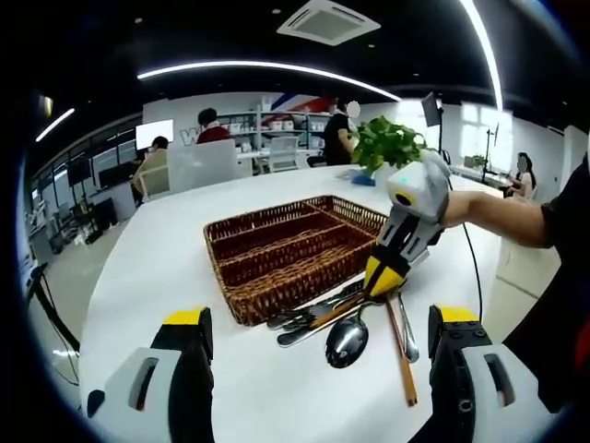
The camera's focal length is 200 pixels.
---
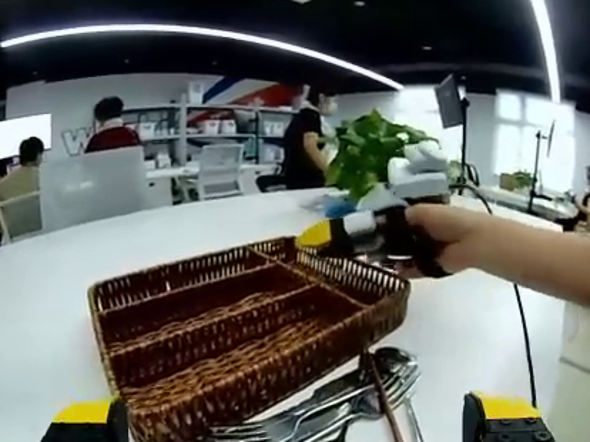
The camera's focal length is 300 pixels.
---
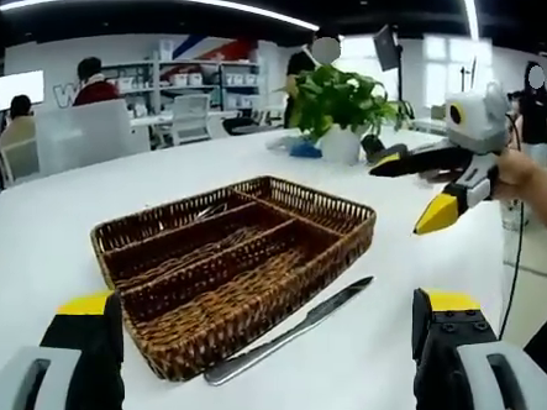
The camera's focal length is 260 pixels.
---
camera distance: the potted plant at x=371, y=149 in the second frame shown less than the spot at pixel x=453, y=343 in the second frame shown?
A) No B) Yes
A) No
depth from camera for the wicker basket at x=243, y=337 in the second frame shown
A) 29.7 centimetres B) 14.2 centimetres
A) 29.7 centimetres
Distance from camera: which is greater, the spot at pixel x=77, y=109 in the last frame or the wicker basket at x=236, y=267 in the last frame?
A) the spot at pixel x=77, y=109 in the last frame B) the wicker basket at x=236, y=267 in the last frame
A) the spot at pixel x=77, y=109 in the last frame
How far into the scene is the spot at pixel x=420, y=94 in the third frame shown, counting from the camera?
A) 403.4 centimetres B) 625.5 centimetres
A) 403.4 centimetres
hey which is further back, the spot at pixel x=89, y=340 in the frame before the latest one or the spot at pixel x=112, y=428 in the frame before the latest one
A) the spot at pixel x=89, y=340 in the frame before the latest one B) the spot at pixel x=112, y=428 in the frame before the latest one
A) the spot at pixel x=89, y=340 in the frame before the latest one
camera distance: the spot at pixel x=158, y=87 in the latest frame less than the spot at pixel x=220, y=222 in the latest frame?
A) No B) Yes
A) No
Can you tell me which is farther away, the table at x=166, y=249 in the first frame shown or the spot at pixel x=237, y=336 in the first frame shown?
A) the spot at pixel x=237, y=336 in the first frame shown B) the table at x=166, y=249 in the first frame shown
B) the table at x=166, y=249 in the first frame shown
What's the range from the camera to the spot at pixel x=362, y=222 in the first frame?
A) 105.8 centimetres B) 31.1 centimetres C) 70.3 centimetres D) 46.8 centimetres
D) 46.8 centimetres
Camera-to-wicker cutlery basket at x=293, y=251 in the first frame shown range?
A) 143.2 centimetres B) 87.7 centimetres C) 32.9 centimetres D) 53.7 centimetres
C) 32.9 centimetres
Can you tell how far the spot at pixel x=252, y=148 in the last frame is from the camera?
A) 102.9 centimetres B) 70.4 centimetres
A) 102.9 centimetres
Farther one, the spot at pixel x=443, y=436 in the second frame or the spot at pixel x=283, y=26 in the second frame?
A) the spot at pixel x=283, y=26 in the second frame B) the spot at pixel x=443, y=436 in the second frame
A) the spot at pixel x=283, y=26 in the second frame
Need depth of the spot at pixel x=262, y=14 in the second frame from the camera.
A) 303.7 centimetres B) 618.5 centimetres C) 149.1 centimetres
A) 303.7 centimetres
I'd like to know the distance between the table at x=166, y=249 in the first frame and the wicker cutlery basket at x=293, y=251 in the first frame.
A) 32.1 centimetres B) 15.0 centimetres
A) 32.1 centimetres
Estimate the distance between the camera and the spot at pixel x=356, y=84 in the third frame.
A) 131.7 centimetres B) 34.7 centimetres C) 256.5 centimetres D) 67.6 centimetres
D) 67.6 centimetres
